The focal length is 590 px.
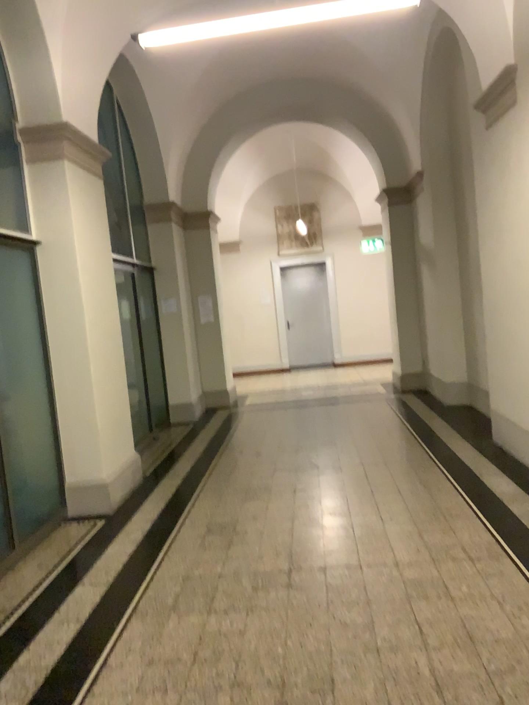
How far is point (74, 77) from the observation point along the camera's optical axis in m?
4.56

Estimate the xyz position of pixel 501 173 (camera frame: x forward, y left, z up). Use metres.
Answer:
(4.64, -1.87, 1.35)

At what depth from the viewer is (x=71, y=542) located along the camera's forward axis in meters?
4.05

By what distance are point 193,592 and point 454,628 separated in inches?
53.1

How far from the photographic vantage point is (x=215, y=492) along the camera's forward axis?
4.89m

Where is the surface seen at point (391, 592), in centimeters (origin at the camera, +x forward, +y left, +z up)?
(298, -64, -125)

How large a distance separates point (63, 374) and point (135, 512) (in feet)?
3.96

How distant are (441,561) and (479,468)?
139 centimetres

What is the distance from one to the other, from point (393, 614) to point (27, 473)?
273 centimetres

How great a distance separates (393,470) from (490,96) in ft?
10.3

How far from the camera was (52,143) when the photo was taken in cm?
447

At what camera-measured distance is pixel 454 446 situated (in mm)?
4961

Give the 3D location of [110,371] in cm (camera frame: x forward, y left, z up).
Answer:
(493, 128, -23)

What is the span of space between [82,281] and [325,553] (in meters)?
2.77

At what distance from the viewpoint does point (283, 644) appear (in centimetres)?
258

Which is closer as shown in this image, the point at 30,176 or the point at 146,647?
the point at 146,647

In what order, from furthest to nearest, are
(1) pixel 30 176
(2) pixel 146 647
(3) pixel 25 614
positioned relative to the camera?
(1) pixel 30 176
(3) pixel 25 614
(2) pixel 146 647

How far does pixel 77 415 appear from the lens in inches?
184

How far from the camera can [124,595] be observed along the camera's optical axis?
10.7 feet

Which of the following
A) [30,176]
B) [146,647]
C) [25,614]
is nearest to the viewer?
[146,647]

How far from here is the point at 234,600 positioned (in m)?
3.03
